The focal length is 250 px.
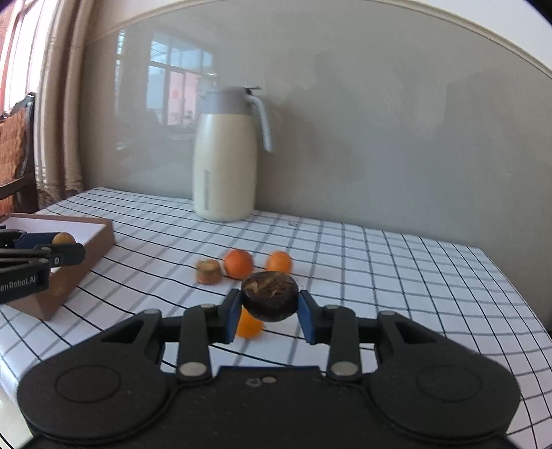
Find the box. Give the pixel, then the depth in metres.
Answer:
(100, 238), 0.343 metres

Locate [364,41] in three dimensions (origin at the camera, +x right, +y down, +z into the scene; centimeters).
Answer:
(20.6, -41.8, 41.1)

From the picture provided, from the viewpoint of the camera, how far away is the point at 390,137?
0.480 m

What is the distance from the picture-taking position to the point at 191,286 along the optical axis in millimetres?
320

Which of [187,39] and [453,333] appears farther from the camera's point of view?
[187,39]

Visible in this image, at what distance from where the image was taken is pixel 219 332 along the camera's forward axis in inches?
3.60

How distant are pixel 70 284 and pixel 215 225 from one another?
30.3 cm

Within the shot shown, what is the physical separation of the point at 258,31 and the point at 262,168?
13.34 inches

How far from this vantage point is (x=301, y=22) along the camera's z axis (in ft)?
1.401

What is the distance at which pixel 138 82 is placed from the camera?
0.570 meters

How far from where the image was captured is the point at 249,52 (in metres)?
0.482

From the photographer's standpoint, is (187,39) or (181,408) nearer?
(181,408)

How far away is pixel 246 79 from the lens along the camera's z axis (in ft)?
1.674

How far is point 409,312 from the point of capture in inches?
11.58

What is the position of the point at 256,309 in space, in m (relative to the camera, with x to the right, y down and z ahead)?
(-0.007, 0.040, 0.136)

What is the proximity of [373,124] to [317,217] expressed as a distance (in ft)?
0.808

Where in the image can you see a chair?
(17, 152)

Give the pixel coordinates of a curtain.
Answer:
(59,104)

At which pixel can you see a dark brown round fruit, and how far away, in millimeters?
(270, 296), 135 millimeters

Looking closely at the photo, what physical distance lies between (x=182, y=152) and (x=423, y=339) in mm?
659

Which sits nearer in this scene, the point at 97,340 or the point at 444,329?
the point at 97,340
